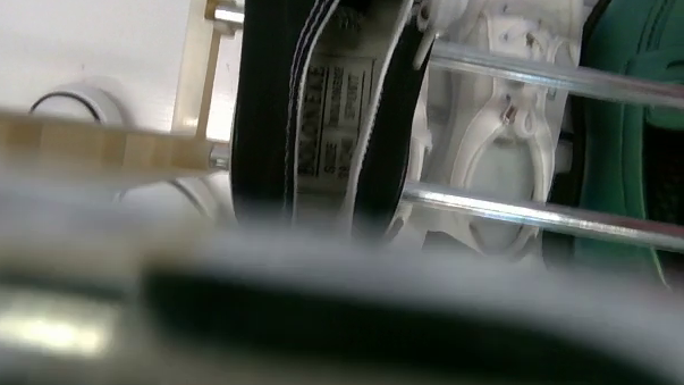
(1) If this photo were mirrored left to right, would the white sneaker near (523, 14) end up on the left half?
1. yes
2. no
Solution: 1.
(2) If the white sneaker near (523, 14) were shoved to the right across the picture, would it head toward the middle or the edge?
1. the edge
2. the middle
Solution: 1.
